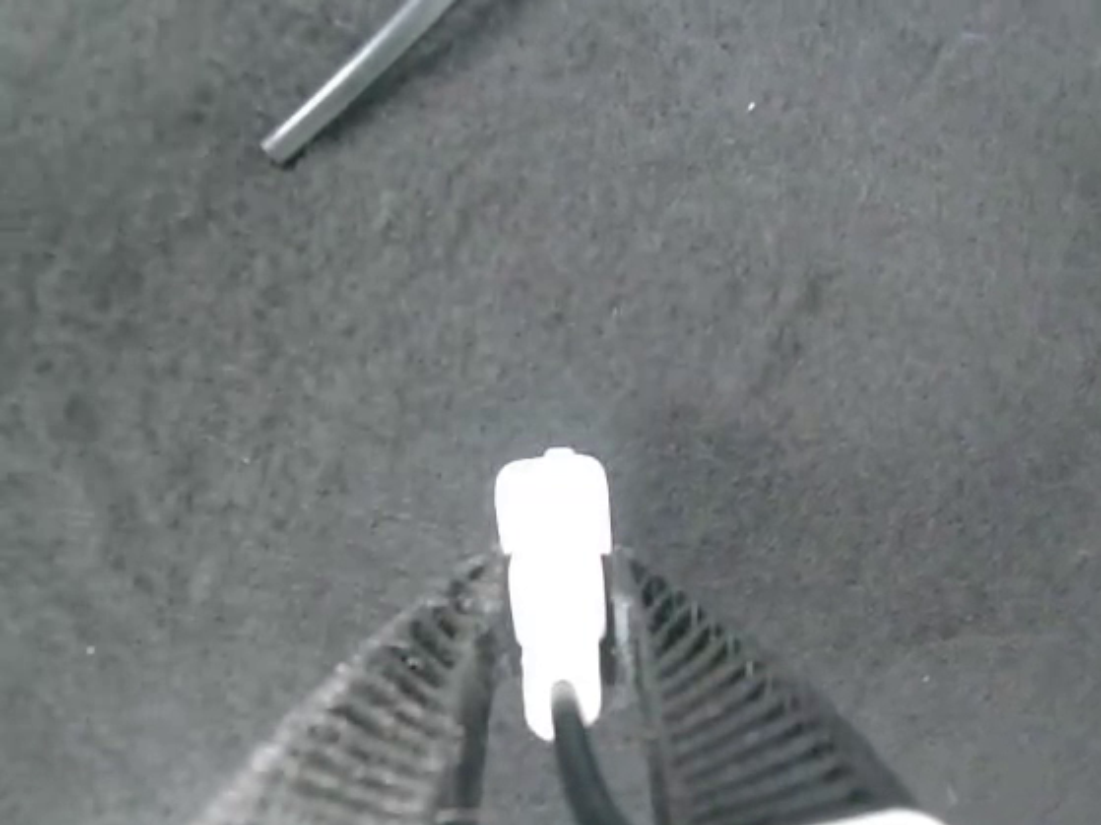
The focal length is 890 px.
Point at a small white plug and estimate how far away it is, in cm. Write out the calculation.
Pixel: (556, 534)
Edge pixels: (510, 598), (604, 589)
Span in the image = √((604 − 510)² + (598 − 589)²) = 94 px
True span ≈ 1.3 cm
Distance = focal length × true span / span in the image = 890 × 1.3 / 94 = 12.3 cm
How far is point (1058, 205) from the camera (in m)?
0.152
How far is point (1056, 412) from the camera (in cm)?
15.9
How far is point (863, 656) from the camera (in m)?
0.164
